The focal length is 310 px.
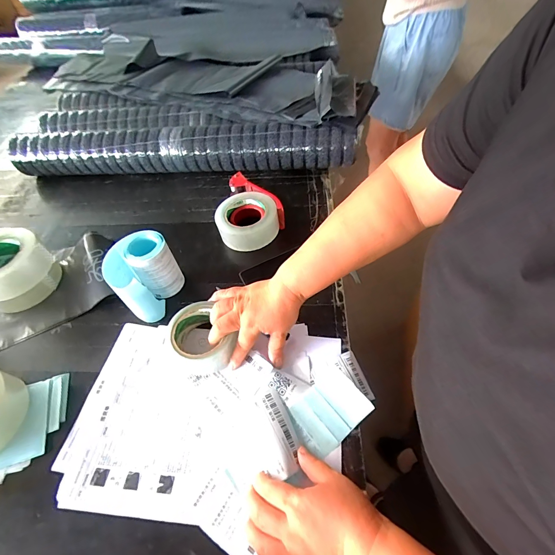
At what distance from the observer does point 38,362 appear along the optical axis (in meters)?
0.494

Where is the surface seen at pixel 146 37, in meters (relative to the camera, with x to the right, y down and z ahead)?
(-0.555, -1.018, 1.313)

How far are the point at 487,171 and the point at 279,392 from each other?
0.340m

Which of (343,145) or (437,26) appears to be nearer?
(343,145)

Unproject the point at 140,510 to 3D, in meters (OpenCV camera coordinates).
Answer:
(-0.160, 0.271, 0.361)

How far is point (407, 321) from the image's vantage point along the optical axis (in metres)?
1.395

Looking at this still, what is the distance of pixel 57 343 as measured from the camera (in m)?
0.517

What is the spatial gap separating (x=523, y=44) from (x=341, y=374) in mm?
381

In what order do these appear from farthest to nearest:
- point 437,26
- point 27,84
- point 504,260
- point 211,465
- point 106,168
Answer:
point 27,84 > point 437,26 > point 106,168 > point 211,465 > point 504,260

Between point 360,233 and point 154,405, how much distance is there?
365 mm

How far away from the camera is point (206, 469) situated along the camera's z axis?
15.08 inches

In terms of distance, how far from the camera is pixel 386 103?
127.1 cm

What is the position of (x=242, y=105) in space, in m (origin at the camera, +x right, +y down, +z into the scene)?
(-0.086, -0.420, 0.757)

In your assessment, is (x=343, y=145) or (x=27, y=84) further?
(x=27, y=84)

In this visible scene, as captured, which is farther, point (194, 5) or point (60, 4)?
point (60, 4)

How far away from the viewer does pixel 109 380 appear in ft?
1.520

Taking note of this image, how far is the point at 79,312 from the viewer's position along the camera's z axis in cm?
54.3

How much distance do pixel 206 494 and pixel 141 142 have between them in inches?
27.85

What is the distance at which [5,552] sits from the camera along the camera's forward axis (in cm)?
35.7

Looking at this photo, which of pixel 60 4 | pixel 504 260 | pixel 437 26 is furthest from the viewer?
pixel 60 4

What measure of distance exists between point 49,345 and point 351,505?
1.677 ft

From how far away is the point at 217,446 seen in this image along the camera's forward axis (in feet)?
1.301

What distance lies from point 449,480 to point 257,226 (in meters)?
0.459
